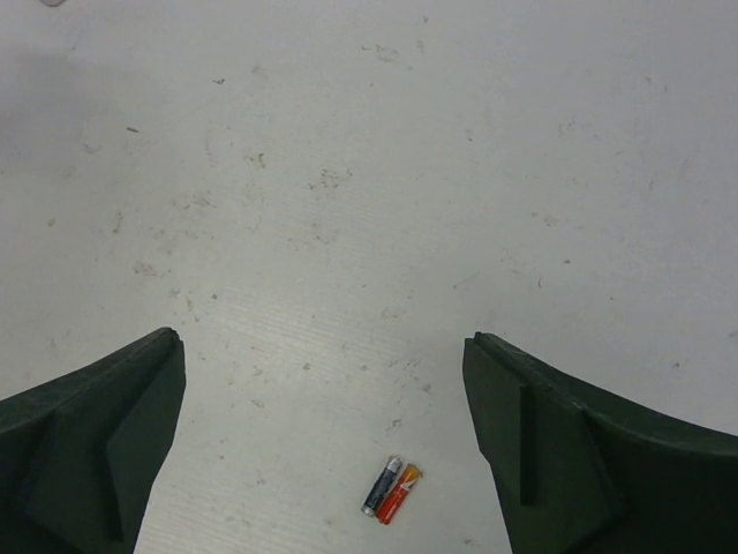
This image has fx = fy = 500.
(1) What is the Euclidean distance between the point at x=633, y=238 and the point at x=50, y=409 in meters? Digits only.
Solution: 0.43
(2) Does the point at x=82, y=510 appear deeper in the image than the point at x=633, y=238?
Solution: Nope.
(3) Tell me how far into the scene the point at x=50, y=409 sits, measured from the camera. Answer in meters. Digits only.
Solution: 0.08
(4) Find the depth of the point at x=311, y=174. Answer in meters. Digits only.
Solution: 0.43
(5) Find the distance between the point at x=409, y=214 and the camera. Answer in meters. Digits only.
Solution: 0.42
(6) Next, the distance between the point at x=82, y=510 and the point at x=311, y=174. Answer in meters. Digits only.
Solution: 0.37
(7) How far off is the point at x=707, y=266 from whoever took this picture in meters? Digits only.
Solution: 0.41
